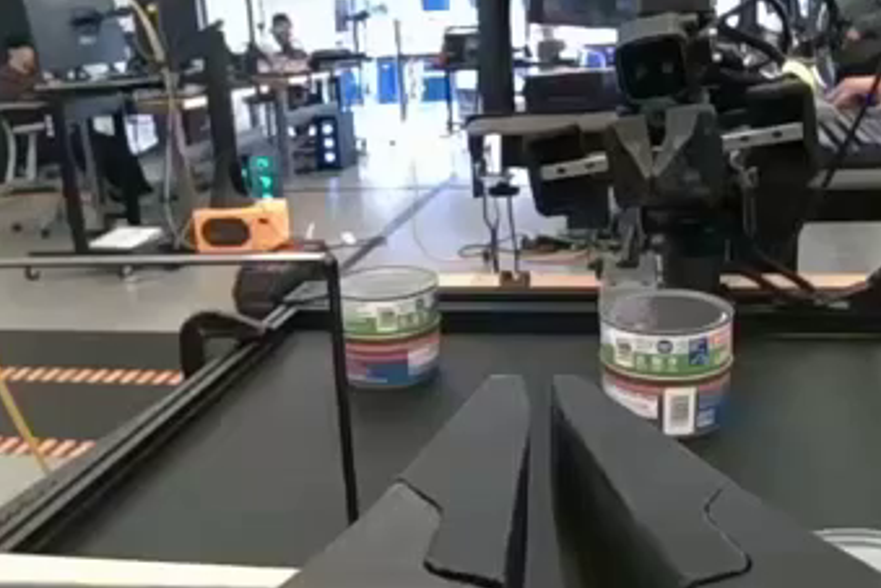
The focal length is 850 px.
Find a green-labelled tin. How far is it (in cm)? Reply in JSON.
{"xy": [666, 326], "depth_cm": 52.6}
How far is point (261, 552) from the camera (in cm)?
44.4
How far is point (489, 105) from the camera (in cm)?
117.5
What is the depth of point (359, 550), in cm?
6.3
